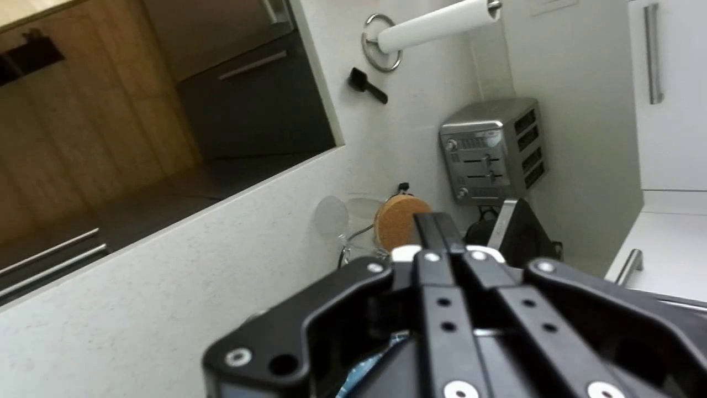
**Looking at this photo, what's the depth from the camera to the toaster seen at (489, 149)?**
Approximately 1050 millimeters.

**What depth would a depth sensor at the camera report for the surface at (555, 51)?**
Approximately 1080 millimeters.

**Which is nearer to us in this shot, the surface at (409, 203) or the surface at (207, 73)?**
The surface at (409, 203).

